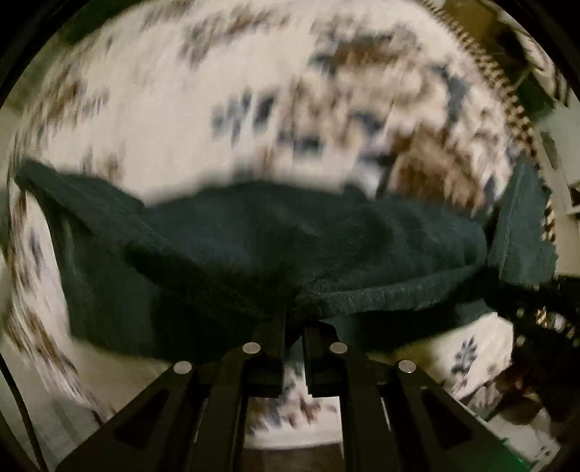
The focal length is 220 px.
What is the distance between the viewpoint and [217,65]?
0.237 m

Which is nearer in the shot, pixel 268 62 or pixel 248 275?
pixel 248 275

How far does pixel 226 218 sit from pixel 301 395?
8.70 inches

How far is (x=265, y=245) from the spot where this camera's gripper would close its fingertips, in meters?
0.068

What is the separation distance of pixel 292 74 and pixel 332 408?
1.458 ft

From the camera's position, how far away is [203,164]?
223mm

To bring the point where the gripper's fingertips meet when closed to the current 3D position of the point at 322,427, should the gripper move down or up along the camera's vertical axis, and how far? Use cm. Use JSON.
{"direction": "down", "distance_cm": 21.3}

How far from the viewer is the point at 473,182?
0.225m

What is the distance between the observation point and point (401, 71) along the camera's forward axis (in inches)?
9.26

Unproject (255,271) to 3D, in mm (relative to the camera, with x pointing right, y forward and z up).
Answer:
(-29, 173, -21)

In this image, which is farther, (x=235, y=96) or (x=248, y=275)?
(x=235, y=96)

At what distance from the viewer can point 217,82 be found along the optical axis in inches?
9.18

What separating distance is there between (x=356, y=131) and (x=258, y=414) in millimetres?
370

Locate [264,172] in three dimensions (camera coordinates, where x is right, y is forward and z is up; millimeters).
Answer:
(-29, 223, 76)

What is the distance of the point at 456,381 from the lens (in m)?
0.220

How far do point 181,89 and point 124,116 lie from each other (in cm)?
10.6

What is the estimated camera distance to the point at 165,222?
201 millimetres

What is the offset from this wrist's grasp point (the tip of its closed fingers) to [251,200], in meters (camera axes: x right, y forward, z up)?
(-0.039, 0.079, 0.078)

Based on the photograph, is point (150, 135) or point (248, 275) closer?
point (248, 275)

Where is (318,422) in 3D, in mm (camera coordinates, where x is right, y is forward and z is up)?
(35, 223, -234)

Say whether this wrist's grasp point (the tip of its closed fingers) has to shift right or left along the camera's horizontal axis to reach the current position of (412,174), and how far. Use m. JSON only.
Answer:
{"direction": "right", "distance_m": 0.144}

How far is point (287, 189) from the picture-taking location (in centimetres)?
21.7

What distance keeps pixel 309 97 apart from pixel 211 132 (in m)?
0.127

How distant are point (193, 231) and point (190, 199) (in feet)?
0.139

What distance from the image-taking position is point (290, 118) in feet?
0.751
